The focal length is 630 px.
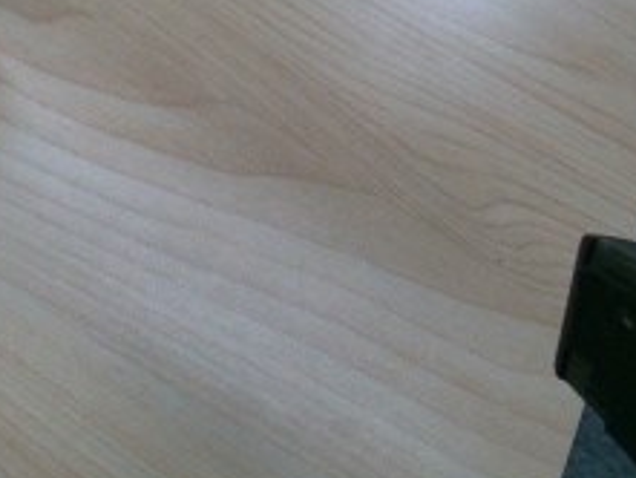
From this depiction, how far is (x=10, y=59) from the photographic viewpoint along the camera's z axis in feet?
0.573

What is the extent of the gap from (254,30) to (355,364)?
11.2 cm

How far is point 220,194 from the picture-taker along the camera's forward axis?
186 millimetres

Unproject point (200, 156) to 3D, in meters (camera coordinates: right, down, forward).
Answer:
(-0.036, -0.025, 0.187)

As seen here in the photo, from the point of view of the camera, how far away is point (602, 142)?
9.57 inches

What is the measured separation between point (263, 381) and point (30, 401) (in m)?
0.062

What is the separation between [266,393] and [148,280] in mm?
45

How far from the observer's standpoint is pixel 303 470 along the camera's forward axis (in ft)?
0.561

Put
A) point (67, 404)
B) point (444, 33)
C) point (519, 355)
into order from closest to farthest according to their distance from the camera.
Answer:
point (67, 404) → point (519, 355) → point (444, 33)

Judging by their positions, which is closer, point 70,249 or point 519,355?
point 70,249

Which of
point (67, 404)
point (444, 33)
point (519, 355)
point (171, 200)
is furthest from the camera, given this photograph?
point (444, 33)

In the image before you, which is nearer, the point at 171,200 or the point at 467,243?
the point at 171,200

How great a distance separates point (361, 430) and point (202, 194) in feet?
0.264

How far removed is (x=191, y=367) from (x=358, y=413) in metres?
0.049

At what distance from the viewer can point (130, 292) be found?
16.8 centimetres

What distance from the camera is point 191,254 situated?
0.581 ft

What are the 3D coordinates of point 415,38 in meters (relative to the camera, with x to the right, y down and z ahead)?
(0.033, -0.071, 0.229)

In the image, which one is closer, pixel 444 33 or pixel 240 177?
pixel 240 177

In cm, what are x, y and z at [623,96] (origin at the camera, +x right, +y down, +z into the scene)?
(11.0, -5.3, 25.3)

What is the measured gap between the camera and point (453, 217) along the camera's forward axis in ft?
0.694

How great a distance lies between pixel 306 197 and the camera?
19.5 centimetres

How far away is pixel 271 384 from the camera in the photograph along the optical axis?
0.175 metres

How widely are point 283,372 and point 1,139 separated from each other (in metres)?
0.105
